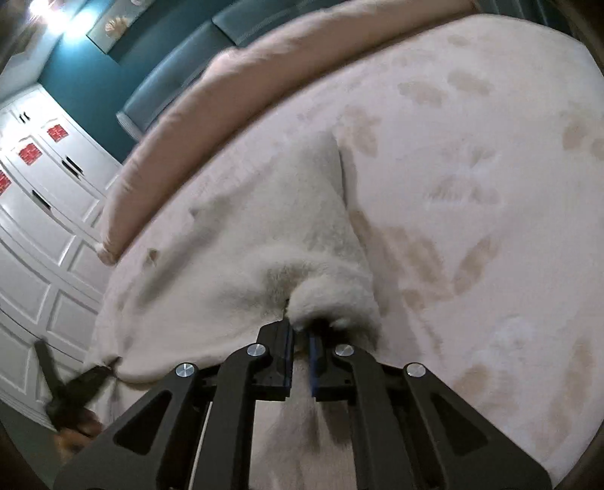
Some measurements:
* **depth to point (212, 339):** 162 millimetres
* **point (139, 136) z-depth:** 1287 millimetres
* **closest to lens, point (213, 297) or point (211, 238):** point (213, 297)
